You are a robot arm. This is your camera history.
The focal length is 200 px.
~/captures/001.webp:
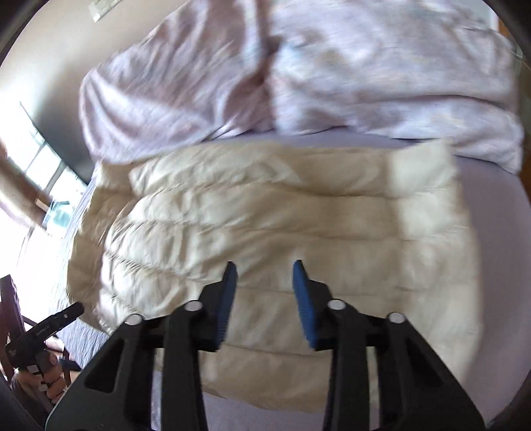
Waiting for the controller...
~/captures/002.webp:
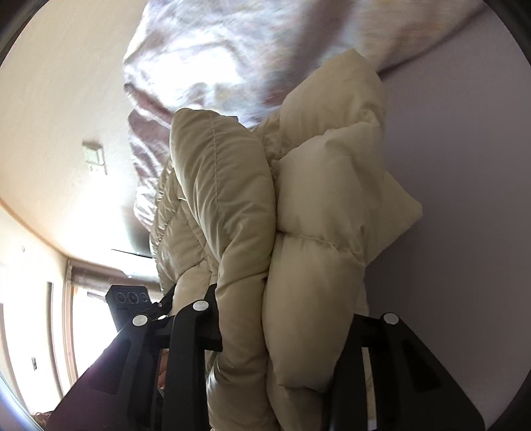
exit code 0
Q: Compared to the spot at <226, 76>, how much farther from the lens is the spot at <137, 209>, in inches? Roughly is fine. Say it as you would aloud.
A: Seventeen inches.
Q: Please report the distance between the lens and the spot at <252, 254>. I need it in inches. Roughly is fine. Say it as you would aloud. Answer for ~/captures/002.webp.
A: Three inches.
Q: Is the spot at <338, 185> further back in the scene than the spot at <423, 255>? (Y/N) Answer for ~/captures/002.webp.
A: N.
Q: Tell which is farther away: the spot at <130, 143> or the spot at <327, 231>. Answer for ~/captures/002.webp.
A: The spot at <130, 143>.
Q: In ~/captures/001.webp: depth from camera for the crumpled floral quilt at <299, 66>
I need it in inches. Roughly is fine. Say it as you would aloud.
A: Eight inches.
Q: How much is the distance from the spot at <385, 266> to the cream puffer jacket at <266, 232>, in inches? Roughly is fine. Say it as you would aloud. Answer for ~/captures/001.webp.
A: Four inches.
